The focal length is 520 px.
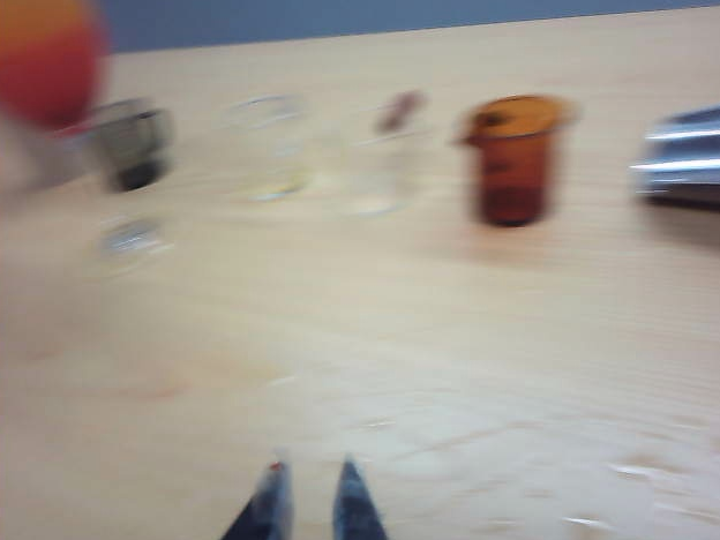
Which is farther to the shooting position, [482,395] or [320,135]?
[320,135]

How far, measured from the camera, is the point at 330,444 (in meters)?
0.227

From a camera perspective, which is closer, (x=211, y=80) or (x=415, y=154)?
(x=415, y=154)

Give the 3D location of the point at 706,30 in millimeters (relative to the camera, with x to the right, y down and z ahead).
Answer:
(336, -232, 502)

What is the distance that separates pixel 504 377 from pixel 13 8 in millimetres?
304

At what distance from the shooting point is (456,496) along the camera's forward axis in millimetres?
199

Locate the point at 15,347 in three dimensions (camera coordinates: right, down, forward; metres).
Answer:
(-0.210, 0.047, 0.323)

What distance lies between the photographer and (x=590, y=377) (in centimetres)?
22.7

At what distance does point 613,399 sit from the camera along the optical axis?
0.217 metres

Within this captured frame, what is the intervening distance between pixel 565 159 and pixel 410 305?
176mm

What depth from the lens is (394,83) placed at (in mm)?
552

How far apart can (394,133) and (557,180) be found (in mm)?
120

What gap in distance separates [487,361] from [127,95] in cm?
64.9

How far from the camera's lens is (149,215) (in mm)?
424

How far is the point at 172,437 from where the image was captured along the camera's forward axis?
24.7 cm

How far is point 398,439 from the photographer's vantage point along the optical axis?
8.75 inches

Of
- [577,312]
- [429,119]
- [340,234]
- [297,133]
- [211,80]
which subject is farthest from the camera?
[211,80]

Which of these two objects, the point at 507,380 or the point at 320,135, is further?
the point at 320,135

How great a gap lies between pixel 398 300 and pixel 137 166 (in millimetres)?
299

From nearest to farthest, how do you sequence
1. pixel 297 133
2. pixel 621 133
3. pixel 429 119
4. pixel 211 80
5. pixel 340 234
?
pixel 340 234, pixel 621 133, pixel 429 119, pixel 297 133, pixel 211 80

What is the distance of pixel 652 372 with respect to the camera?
22.4 cm

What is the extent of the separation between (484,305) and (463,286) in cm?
1.9

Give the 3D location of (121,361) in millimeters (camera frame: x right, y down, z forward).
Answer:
(-132, 51, 295)
